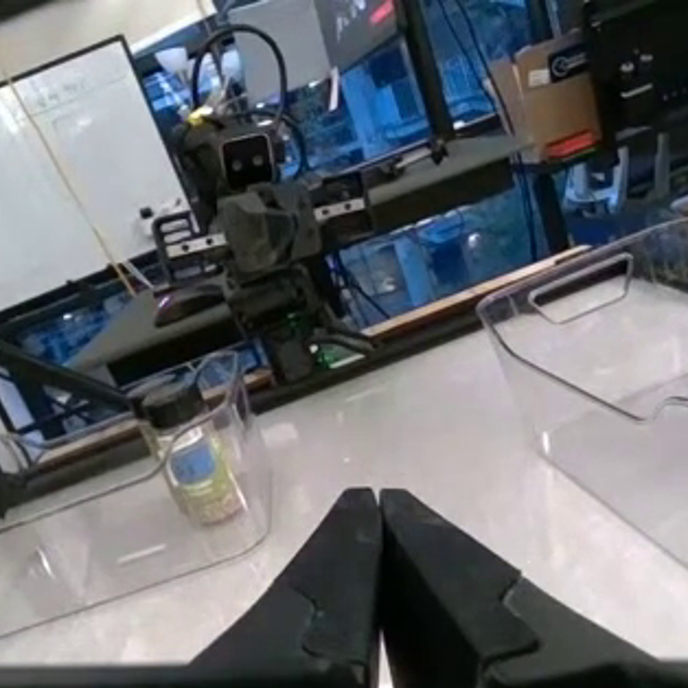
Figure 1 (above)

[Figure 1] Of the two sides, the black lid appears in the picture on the left.
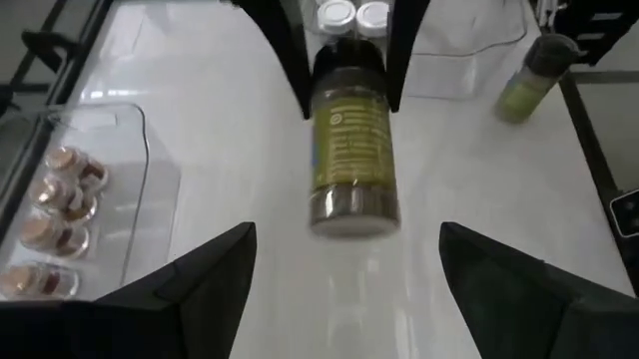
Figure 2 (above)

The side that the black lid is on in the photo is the right.
